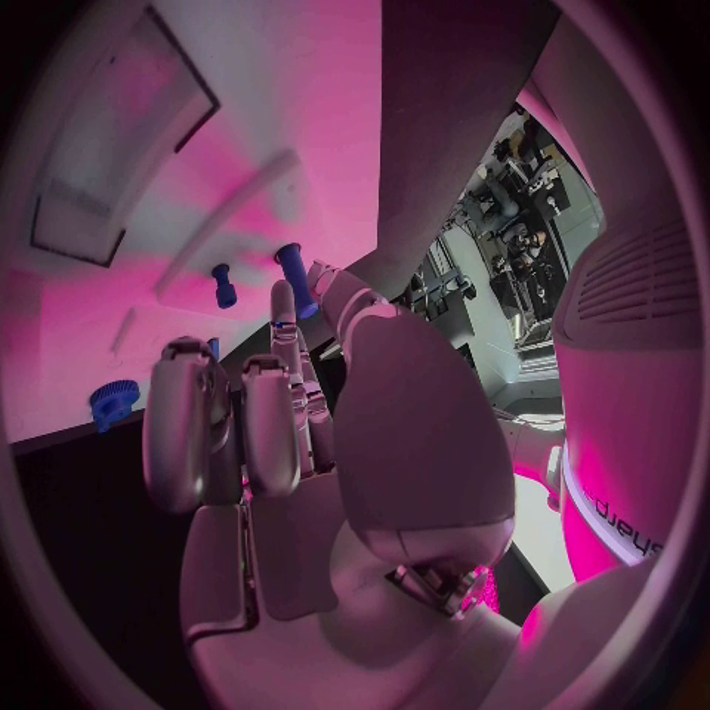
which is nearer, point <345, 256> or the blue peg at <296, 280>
the blue peg at <296, 280>
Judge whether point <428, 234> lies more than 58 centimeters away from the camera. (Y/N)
N
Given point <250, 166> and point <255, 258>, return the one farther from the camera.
point <255, 258>
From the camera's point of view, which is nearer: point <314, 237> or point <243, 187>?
point <243, 187>
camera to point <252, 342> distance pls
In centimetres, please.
27.4 centimeters
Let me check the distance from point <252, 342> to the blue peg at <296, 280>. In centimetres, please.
18.2 centimeters
